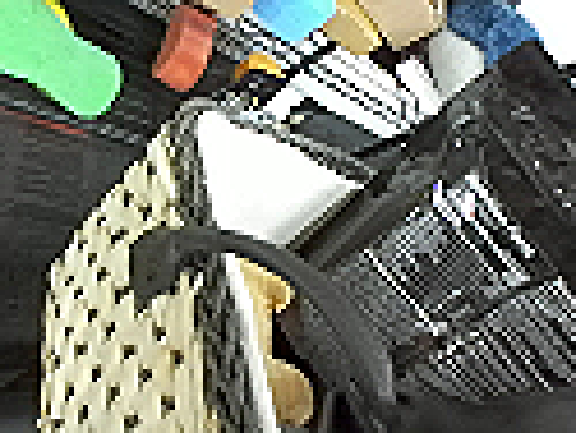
<question>the depth at the basket located at (x=140, y=333)? No need to be exact.</question>
<answer>19 cm</answer>
<question>The spot at pixel (x=288, y=191) is how far from the camera? No need to be exact.</question>
<answer>28 cm</answer>
<question>Find the depth of the spot at pixel (x=509, y=66). No need to be exact.</question>
<answer>23 cm</answer>
<question>Is the spot at pixel (x=541, y=57) out past 30 cm from the camera? Answer yes or no.</question>
<answer>no</answer>
